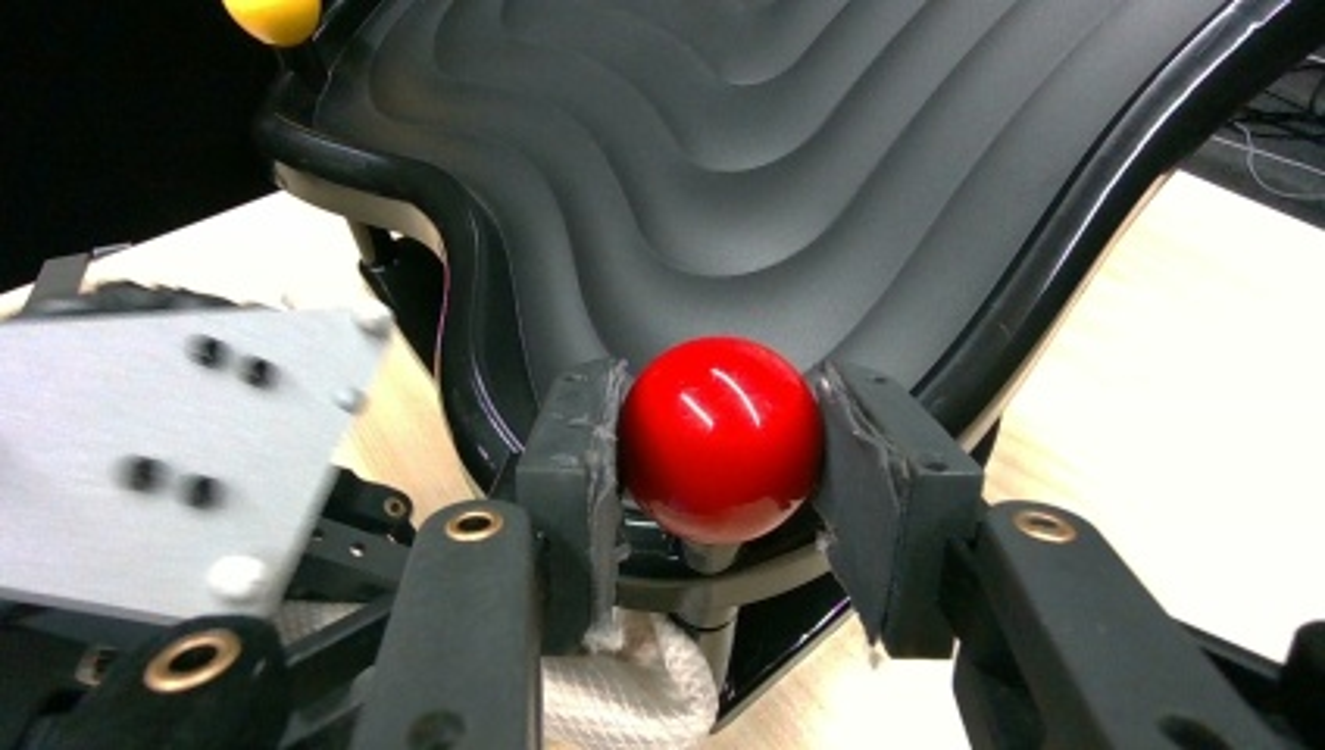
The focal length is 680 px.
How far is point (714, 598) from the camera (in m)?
0.12
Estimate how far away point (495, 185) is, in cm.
19.5
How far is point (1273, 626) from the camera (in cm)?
21.9
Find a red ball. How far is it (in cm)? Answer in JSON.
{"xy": [720, 414], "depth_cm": 9.0}
